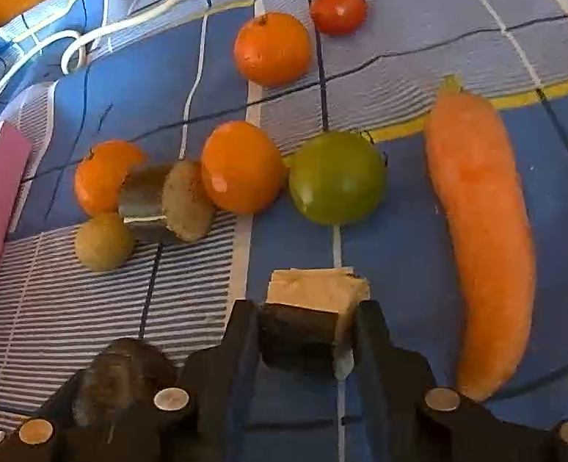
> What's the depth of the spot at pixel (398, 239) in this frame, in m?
~0.150 metres
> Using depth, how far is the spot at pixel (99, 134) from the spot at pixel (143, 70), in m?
~0.053 metres
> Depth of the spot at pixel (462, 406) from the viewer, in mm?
~73 millimetres
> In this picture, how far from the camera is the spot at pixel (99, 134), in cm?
~26.7 centimetres
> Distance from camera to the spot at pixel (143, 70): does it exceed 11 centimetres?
Yes
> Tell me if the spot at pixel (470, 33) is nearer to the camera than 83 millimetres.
No
